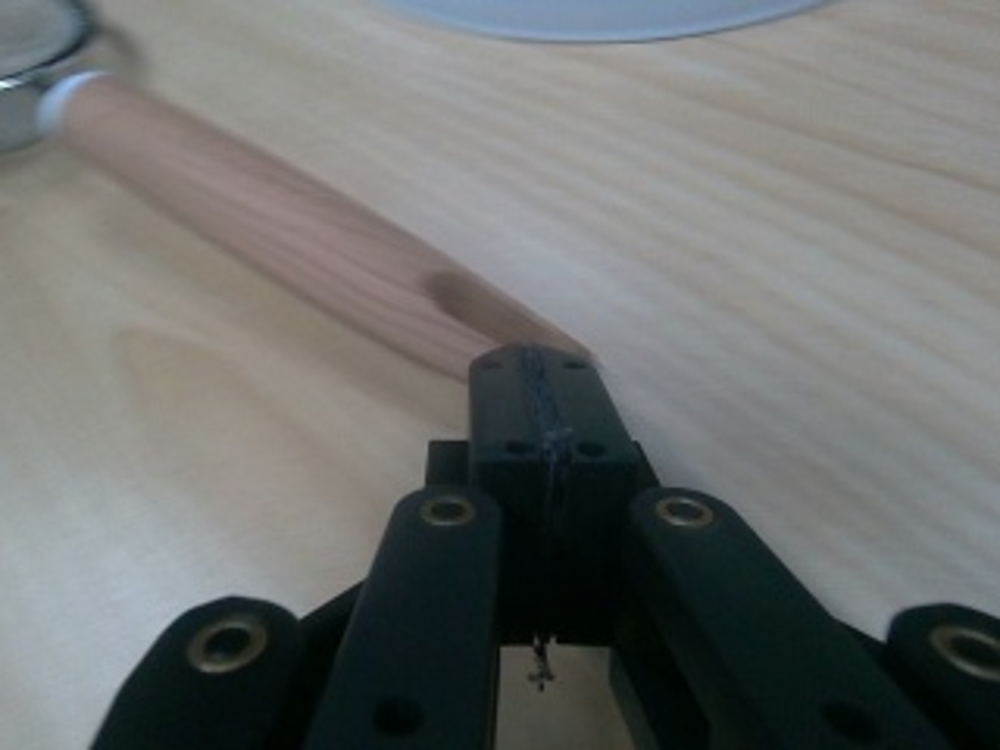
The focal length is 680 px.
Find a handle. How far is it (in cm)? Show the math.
Pixel: (285, 223)
Edge pixels: (283, 281), (335, 192)
Span in the image = sqrt((335 - 283)^2 + (281 - 192)^2) = 103 px
Real span ≈ 1.9 cm
Depth = focal length * real span / span in the image = 680 * 1.9 / 103 = 12.5 cm
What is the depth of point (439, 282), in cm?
11.2
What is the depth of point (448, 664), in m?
0.053
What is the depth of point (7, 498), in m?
0.122
